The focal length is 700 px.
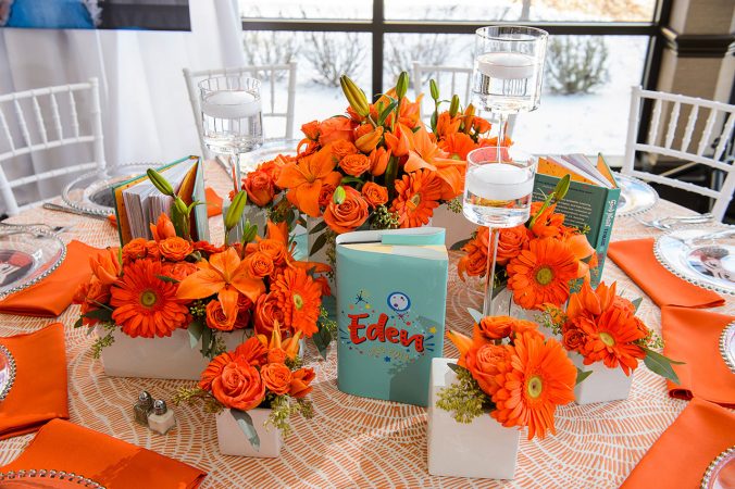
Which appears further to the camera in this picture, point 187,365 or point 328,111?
point 328,111

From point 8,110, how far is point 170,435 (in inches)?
95.6

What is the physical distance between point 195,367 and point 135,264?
20cm

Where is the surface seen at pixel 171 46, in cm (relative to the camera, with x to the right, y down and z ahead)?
(-82, -83, 293)

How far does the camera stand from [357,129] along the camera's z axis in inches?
44.3

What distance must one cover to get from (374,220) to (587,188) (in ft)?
1.20

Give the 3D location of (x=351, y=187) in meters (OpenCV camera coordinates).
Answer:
(-0.02, -0.09, 1.11)

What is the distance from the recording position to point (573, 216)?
3.93 ft

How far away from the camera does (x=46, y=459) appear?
951 mm

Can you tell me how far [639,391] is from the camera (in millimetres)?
1102

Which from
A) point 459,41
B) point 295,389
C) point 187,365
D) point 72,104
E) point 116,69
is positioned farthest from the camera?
point 459,41

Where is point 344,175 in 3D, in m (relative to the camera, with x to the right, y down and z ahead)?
(-0.04, -0.11, 1.12)

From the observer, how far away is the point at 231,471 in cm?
95

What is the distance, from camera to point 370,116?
1146mm

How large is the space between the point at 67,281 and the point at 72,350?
209mm

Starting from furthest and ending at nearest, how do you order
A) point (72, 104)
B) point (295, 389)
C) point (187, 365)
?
point (72, 104)
point (187, 365)
point (295, 389)

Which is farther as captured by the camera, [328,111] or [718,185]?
[328,111]

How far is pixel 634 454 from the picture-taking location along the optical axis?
0.98 metres

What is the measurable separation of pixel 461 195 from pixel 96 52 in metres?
2.08

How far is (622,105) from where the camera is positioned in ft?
12.7

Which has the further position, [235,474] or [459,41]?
[459,41]

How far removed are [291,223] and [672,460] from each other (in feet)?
2.29

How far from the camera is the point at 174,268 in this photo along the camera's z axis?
3.29 ft
